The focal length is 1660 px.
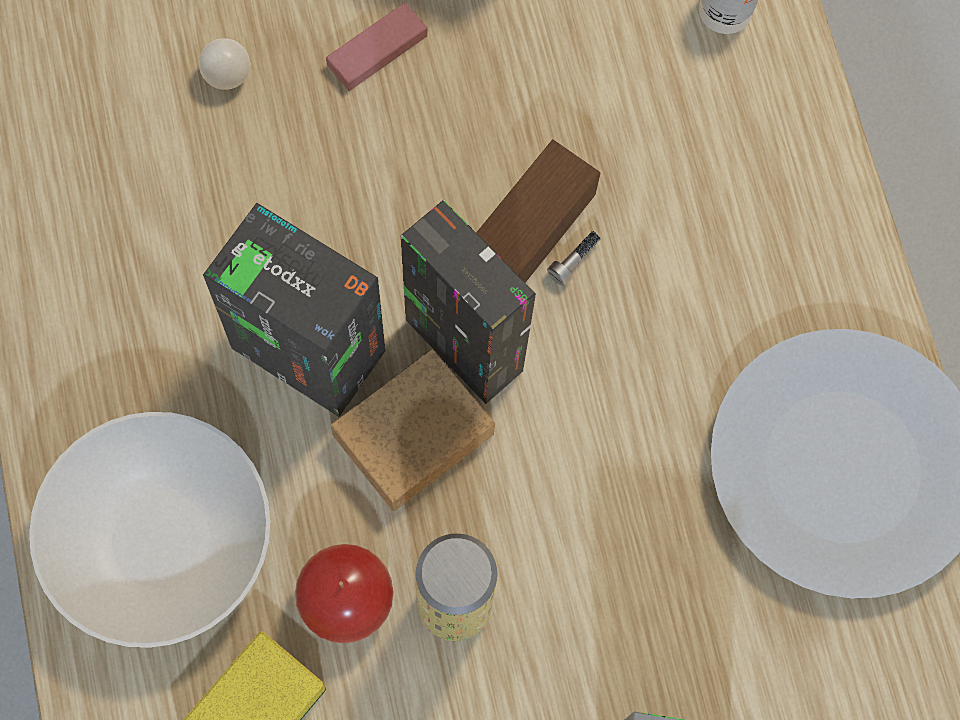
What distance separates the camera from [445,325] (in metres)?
1.170

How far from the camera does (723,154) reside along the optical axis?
1309 mm

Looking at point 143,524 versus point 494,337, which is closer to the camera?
point 494,337

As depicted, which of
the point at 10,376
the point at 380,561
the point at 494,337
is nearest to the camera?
the point at 494,337

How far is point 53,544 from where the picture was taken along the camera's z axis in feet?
3.844

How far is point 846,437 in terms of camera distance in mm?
1238

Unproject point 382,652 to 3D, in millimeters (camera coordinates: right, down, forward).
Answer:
(-70, 209, 1186)

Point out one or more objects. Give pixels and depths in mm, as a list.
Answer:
- box (298,308): 1091 mm

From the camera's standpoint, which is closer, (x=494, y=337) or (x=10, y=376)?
(x=494, y=337)

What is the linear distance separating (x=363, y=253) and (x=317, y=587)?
0.277 m

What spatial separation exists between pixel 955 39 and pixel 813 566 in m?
1.250

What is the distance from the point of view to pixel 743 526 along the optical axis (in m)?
1.199

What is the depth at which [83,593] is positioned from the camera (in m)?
1.171

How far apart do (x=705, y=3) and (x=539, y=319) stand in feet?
0.960

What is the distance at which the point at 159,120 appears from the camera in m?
1.307

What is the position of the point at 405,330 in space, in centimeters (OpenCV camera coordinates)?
(-5.7, -2.2, 125.9)

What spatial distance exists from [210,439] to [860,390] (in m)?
0.485

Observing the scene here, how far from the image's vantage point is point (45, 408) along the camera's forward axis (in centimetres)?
123.4
